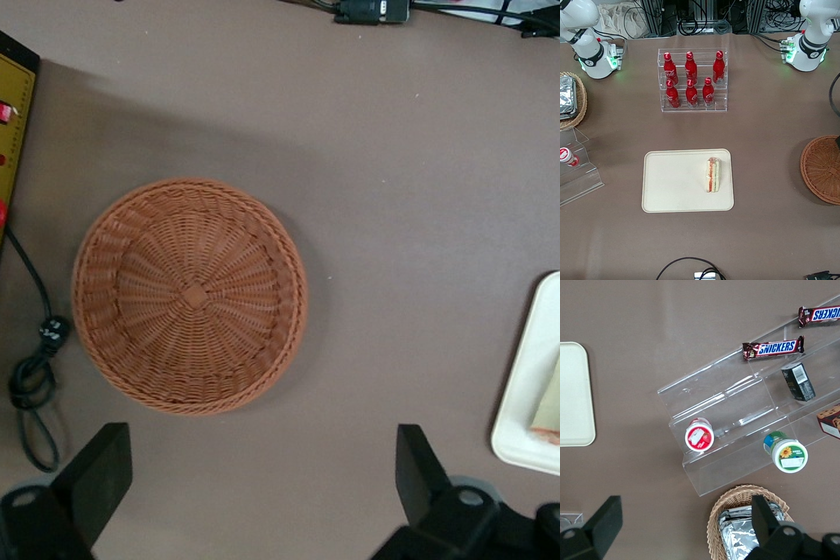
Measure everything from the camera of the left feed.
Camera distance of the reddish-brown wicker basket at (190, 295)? approx. 59.5 cm
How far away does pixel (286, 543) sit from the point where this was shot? approx. 63.4 cm
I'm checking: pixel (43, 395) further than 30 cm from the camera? yes
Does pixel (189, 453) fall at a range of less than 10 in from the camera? no
